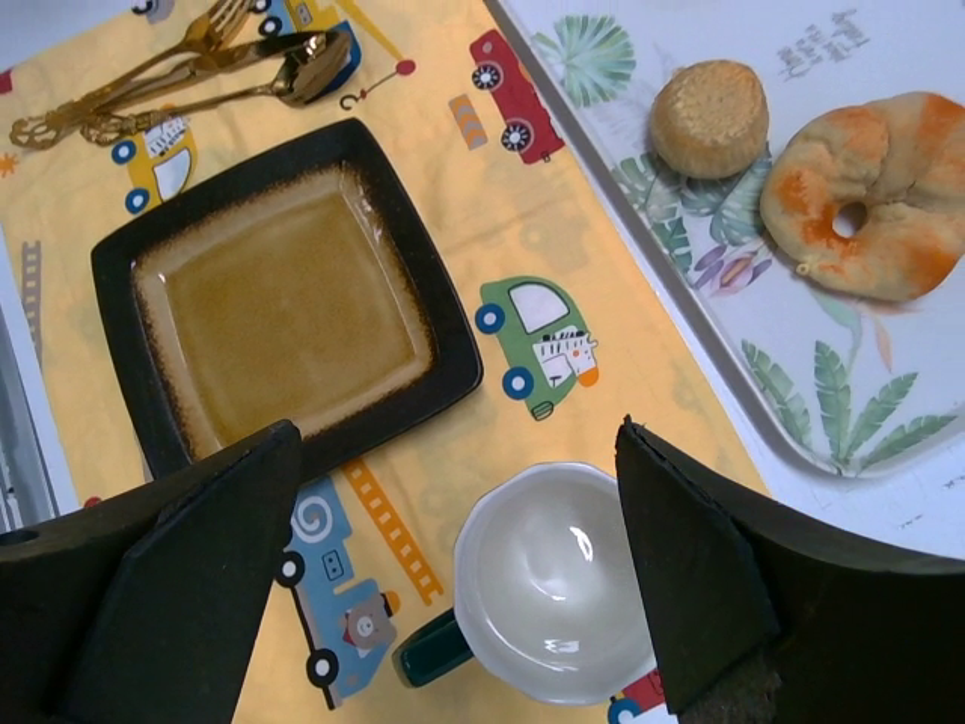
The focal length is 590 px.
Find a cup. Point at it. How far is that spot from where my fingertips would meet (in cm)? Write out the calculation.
Where the fingertips would meet: at (457, 437), depth ≈ 14.9 cm
Cup: at (548, 611), depth ≈ 30.1 cm
Ahead = object depth - fingertip depth = 30.1 - 14.9 = 15.2 cm
Right of the fingertips ≈ 4.0 cm
Down from the fingertips ≈ 10.6 cm
Total distance = √(ahead² + right² + down²) = √(15.2² + 4.0² + 10.6²) = 19.0 cm
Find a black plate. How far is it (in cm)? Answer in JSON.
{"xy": [343, 144], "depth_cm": 36.3}
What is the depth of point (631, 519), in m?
0.134
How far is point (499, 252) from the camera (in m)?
0.360
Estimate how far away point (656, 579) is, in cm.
11.5
